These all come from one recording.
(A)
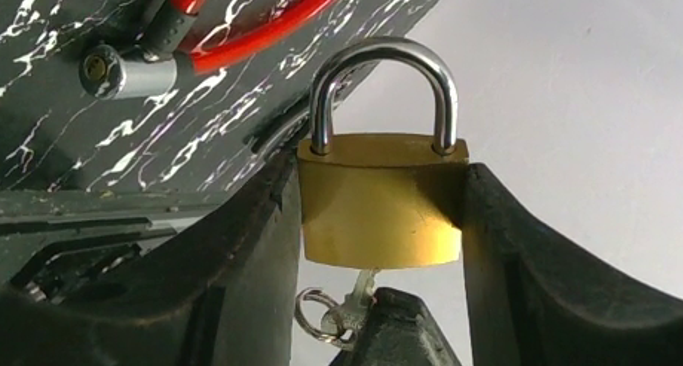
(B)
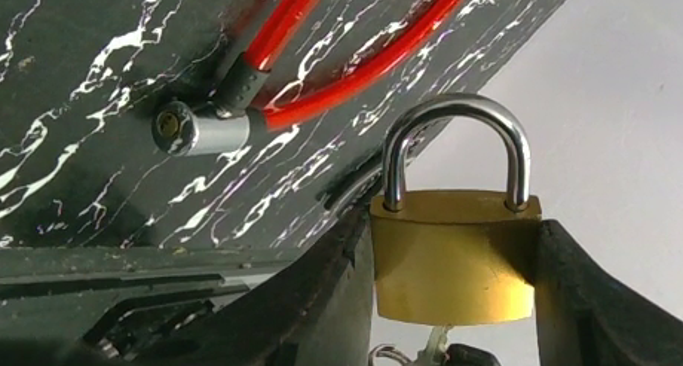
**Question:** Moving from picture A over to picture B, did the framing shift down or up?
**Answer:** up

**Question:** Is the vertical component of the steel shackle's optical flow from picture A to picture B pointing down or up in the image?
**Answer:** down

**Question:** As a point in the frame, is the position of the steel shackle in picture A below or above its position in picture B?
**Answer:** above

